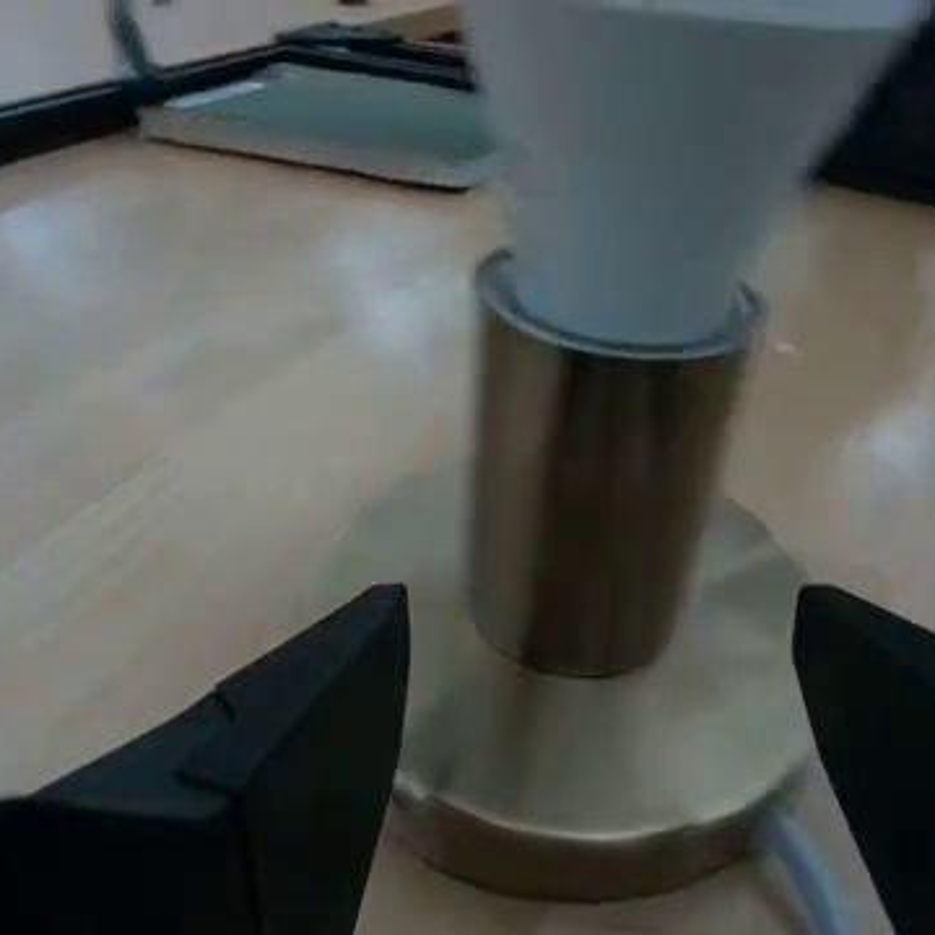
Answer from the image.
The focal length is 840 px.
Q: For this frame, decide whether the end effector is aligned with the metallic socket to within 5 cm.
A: Yes.
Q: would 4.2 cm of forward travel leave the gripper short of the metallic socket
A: No.
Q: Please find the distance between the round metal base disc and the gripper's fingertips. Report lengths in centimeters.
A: 3.8 cm.
